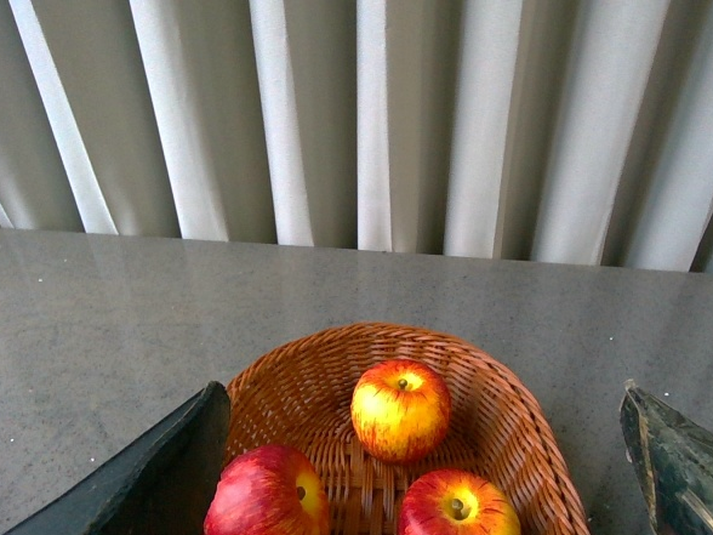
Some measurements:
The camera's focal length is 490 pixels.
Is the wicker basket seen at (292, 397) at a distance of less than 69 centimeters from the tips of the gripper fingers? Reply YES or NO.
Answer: YES
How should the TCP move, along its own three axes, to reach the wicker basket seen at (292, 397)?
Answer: 7.7 centimeters to the left, 20.1 centimeters down, 22.8 centimeters forward
